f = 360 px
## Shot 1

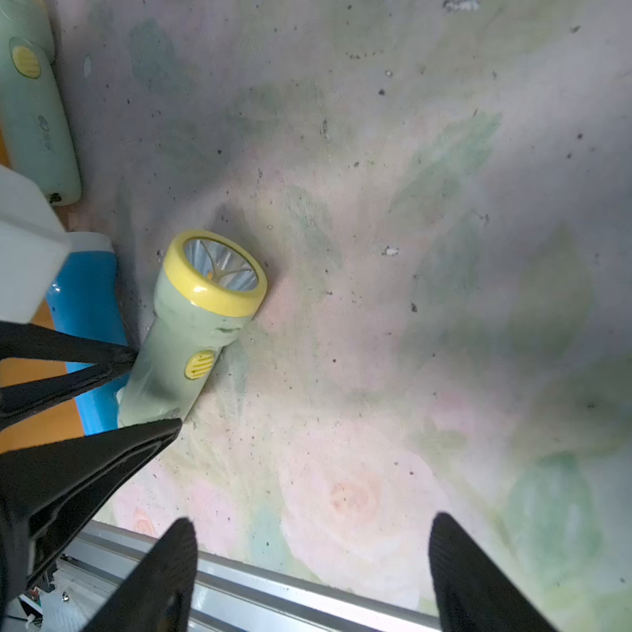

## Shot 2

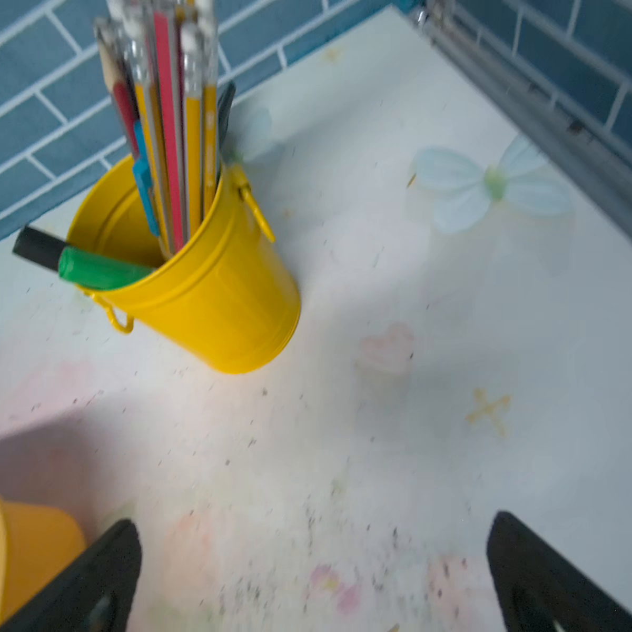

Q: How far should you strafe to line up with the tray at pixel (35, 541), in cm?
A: Left: 15.8 centimetres.
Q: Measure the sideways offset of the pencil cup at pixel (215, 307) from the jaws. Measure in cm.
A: Left: 5.0 centimetres.
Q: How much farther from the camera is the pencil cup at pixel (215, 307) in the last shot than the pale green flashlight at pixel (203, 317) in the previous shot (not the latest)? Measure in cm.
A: 4.2 centimetres.
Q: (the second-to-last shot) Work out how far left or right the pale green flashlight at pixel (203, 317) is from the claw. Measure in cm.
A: Left: 4.5 centimetres.
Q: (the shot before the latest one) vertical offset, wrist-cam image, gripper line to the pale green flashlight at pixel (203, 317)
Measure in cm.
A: Up: 2.1 centimetres.
